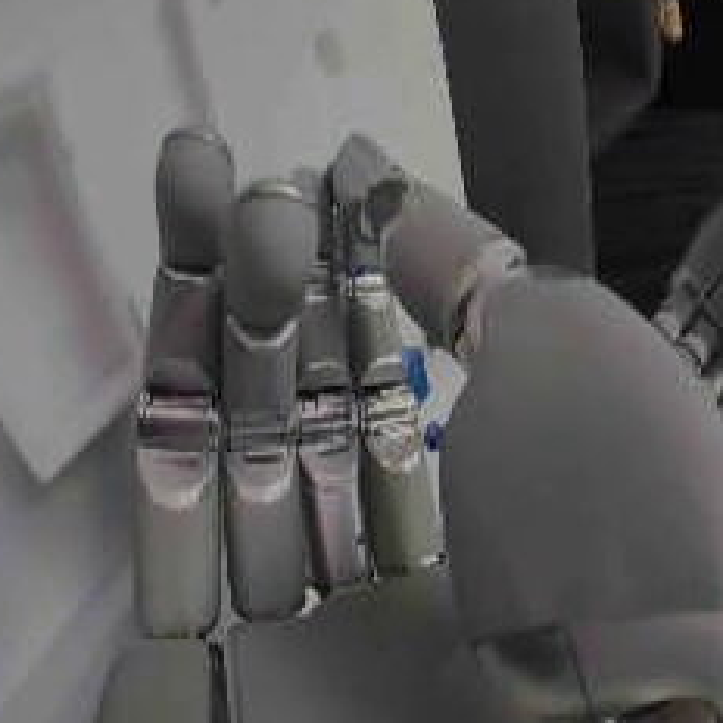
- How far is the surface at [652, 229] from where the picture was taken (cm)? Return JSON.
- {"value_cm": 133.8}
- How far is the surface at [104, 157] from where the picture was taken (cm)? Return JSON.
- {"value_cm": 10.6}
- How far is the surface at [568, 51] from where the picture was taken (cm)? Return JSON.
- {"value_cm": 43.9}
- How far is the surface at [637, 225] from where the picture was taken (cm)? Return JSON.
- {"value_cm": 138.6}
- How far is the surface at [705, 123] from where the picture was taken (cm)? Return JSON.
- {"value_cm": 188.6}
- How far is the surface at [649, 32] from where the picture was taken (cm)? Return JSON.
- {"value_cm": 95.0}
